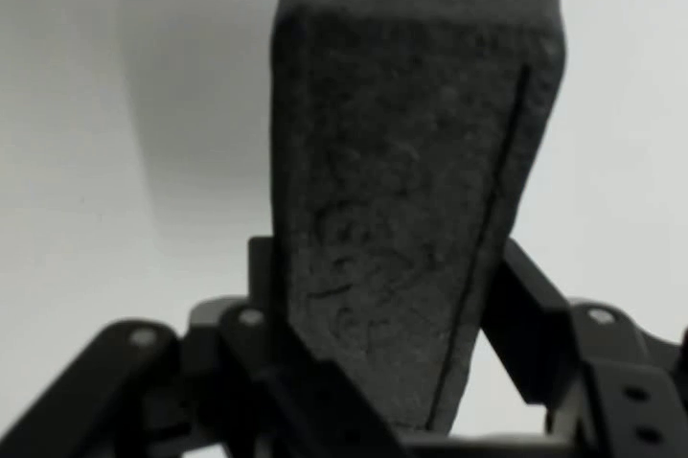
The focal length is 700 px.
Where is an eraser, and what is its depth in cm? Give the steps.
Location: (413, 144)
Edges: (271, 171), (519, 200)
Apparent size = sqrt((519 - 271)^2 + (200 - 171)^2) = 250 px
True size: about 4.8 cm
Distance = focal length * true size / apparent size = 700 * 4.8 / 250 = 13.4 cm
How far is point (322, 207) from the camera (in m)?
0.14
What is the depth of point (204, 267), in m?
0.30
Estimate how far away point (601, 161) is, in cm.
26.1
